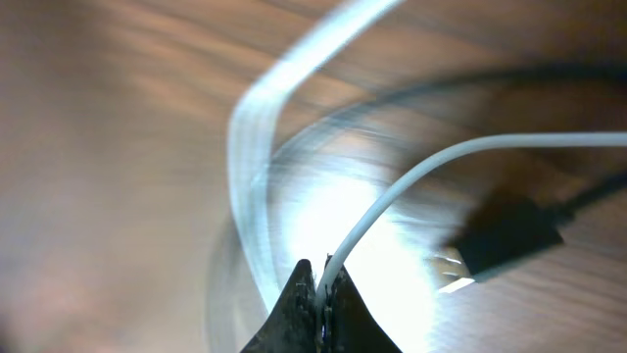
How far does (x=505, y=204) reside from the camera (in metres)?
0.104

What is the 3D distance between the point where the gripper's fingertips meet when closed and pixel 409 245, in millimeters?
48

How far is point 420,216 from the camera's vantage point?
117 millimetres

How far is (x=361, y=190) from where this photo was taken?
0.411 ft

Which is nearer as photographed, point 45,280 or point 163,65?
point 163,65

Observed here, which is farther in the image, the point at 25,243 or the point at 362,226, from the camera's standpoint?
the point at 25,243

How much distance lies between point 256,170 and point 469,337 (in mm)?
110

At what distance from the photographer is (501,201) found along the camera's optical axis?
0.105 m

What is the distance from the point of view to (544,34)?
90 mm

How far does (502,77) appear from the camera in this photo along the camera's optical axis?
97mm

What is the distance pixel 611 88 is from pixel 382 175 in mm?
69

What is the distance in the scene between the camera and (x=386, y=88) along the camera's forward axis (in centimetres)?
11.3

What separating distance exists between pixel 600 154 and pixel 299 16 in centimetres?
10.7

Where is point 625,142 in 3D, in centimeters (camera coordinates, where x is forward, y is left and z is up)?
(8.8, -8.8, 0.9)

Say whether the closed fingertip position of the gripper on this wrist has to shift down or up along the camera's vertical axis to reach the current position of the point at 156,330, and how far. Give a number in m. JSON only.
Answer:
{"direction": "down", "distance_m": 0.071}

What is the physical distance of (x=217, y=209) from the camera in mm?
162

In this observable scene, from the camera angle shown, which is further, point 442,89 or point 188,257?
point 188,257

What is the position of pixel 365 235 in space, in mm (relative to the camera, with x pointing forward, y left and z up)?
(129, -22, -25)

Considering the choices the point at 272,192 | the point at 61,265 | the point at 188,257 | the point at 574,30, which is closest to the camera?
the point at 574,30

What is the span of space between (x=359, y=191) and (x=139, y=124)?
0.417ft

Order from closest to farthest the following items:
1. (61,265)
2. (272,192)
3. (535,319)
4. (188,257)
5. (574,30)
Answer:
(574,30) → (535,319) → (272,192) → (188,257) → (61,265)

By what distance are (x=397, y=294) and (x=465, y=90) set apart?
0.082 metres

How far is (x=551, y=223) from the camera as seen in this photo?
100 mm

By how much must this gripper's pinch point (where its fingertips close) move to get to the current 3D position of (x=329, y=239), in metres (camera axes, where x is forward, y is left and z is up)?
(0.042, -0.008, 0.007)

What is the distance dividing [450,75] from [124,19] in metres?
0.158

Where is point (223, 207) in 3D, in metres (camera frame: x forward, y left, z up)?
(0.160, 0.044, -0.016)

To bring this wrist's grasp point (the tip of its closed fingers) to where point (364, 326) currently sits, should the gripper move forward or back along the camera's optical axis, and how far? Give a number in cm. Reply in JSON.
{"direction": "back", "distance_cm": 3.6}
